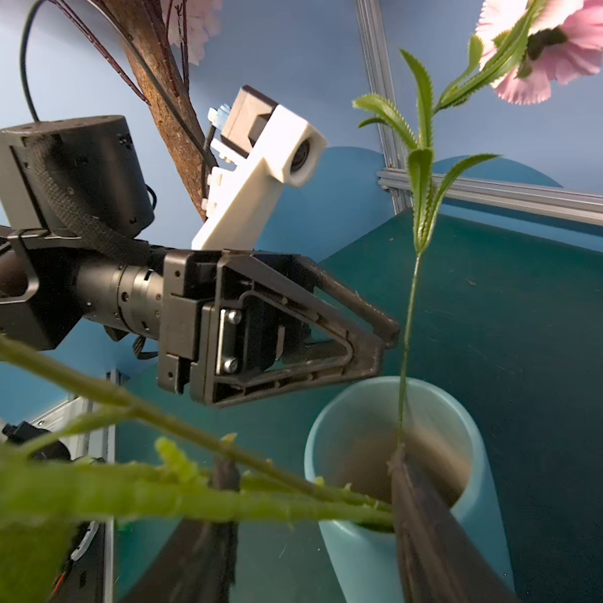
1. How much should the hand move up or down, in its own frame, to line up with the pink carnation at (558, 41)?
Up by 11.7cm.
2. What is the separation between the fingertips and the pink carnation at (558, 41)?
About 23.7cm.
